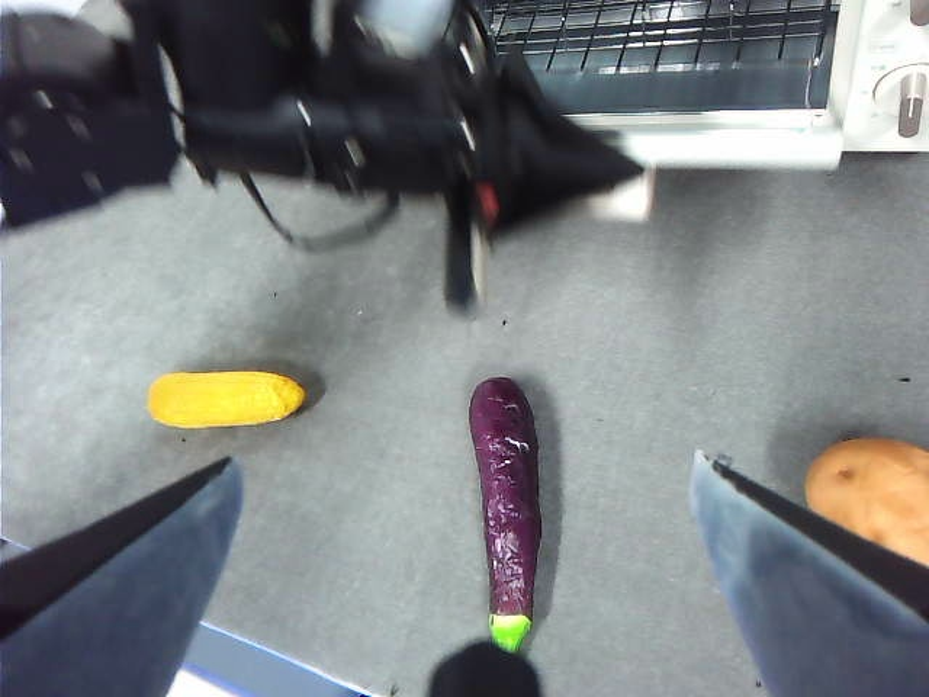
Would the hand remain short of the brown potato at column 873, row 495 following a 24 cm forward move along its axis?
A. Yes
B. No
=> B
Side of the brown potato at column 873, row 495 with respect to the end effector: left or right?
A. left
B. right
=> B
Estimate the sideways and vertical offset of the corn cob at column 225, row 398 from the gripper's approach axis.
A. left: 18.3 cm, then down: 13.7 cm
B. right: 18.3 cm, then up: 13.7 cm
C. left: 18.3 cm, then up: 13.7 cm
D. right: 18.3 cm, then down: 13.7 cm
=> A
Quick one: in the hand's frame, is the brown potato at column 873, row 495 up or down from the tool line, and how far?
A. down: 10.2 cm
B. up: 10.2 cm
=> A
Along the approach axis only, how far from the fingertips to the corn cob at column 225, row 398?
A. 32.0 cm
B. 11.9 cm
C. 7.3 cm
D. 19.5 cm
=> A
